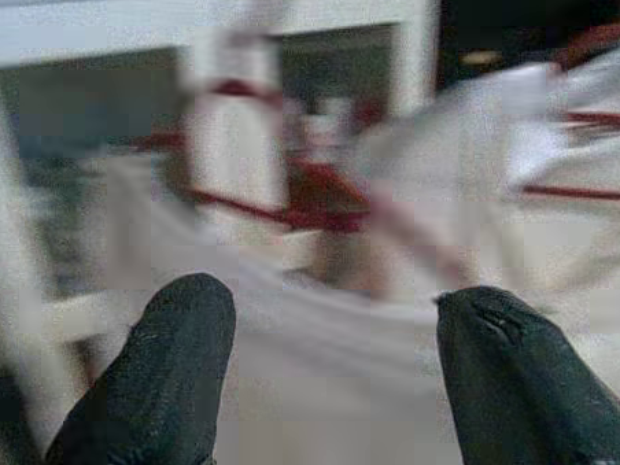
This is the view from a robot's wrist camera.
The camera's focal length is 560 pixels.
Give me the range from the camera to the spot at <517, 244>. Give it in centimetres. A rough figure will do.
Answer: approx. 44 cm
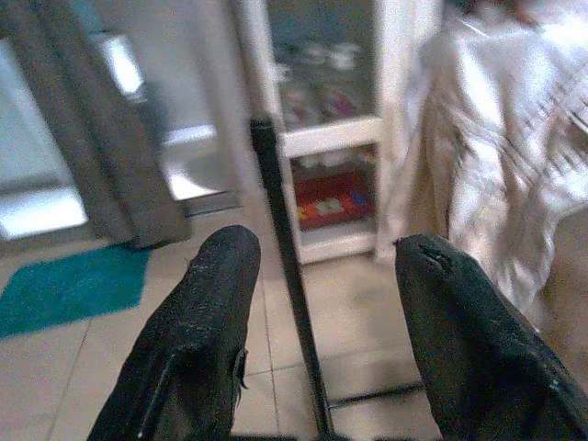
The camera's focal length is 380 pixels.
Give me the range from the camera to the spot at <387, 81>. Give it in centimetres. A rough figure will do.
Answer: approx. 85 cm
